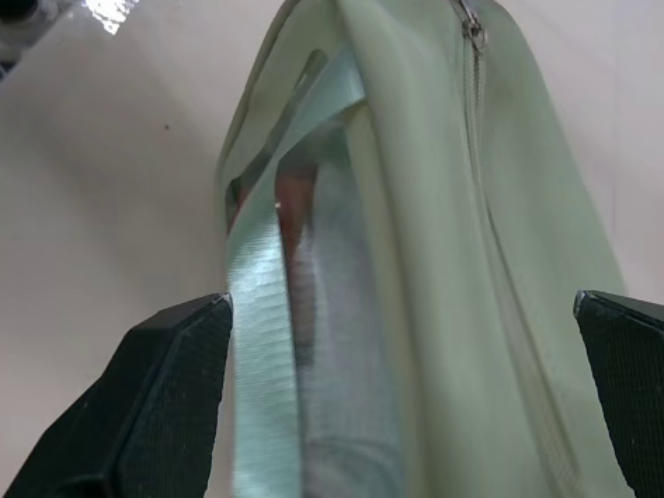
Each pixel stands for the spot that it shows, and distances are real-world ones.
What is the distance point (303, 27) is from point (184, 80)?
6.52 inches

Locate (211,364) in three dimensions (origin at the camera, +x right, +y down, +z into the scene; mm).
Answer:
(-20, 19, 91)

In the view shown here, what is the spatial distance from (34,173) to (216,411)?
0.219m

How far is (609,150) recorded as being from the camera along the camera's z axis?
434 millimetres

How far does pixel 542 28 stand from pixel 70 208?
42.3 cm

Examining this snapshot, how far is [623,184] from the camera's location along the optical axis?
0.420 metres

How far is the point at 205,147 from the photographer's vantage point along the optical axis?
0.303 metres

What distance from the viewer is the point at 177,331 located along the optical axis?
80 mm

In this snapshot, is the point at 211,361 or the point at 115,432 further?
the point at 211,361

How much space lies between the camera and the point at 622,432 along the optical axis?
0.085m

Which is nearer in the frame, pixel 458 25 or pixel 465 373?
pixel 465 373

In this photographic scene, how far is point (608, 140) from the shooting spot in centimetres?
44.0

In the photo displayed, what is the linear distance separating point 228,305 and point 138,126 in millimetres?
225

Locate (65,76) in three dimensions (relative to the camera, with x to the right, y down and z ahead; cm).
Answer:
(-14.0, -9.1, 29.5)

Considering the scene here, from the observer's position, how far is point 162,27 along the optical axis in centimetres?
33.4

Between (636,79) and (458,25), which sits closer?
(458,25)

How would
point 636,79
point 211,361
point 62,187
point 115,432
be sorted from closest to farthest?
point 115,432, point 211,361, point 62,187, point 636,79

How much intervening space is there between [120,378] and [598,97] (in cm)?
49.4

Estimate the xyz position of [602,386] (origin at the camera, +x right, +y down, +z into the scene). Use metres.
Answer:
(0.046, 0.023, 0.092)

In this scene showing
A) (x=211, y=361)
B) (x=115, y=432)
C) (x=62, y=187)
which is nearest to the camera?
(x=115, y=432)

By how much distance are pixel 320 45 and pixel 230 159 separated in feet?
0.369

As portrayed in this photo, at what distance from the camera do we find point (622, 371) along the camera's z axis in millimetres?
85

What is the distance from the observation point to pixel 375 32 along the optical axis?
0.139 metres
